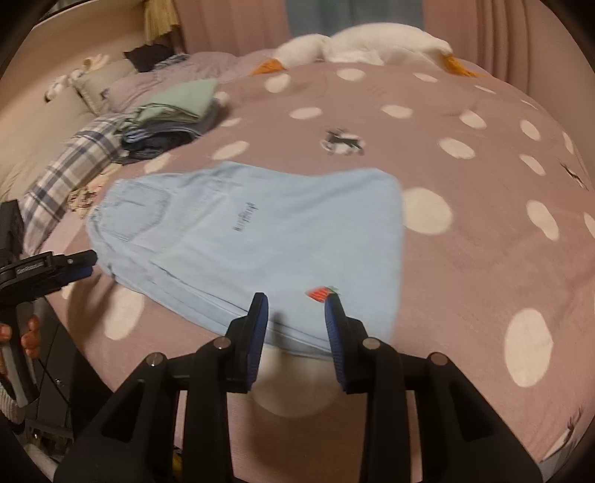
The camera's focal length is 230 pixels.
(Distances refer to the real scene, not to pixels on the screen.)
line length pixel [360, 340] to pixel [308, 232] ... 14 centimeters.
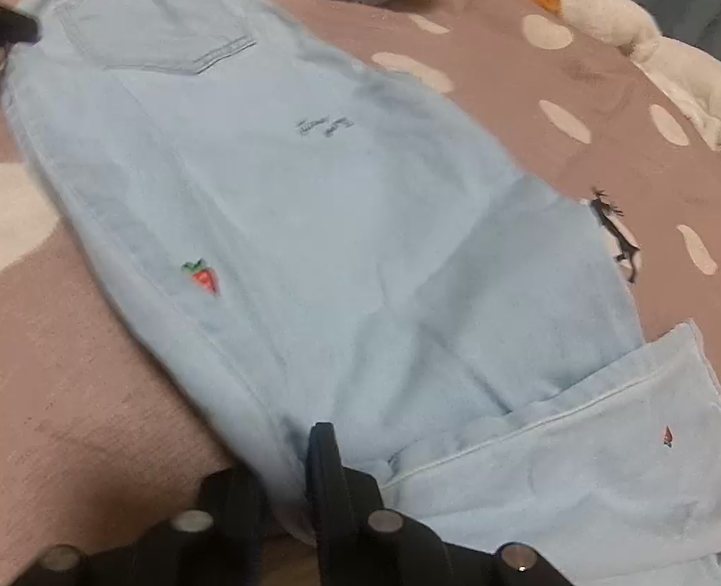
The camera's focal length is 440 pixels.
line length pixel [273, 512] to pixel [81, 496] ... 5 centimeters.
